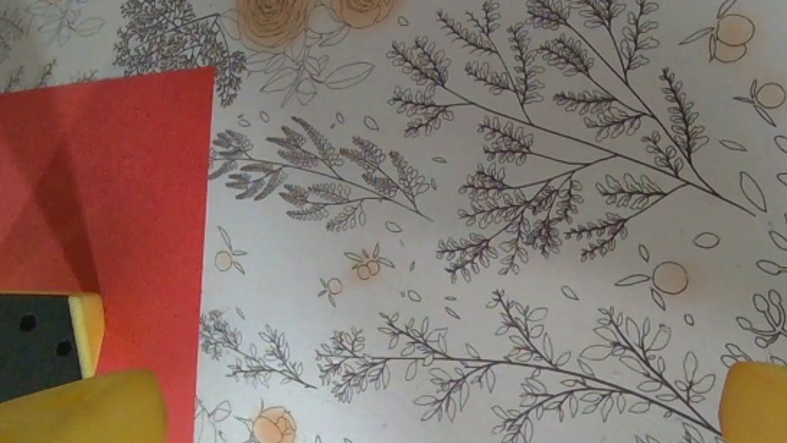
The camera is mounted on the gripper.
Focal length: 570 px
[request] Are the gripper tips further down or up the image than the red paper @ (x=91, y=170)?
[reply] Down
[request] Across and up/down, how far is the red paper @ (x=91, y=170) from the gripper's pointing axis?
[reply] 15.8 cm left, 3.2 cm down
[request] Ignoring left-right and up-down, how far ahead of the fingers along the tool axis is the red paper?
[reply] Roughly 16.5 cm
